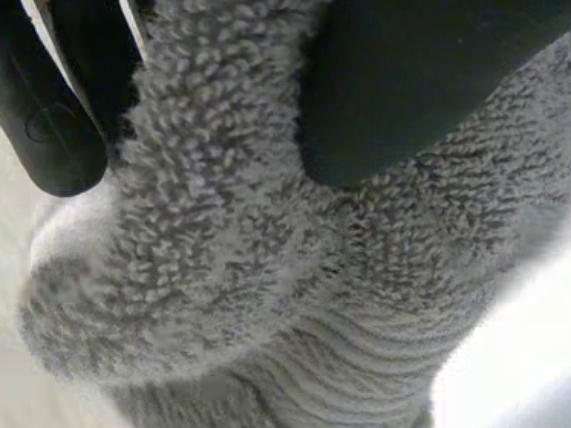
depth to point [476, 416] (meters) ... 0.632
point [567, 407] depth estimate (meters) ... 0.581
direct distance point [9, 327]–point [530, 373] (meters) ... 0.524
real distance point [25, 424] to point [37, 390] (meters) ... 0.030
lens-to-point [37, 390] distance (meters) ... 0.542
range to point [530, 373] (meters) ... 0.653
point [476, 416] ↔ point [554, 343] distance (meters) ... 0.127
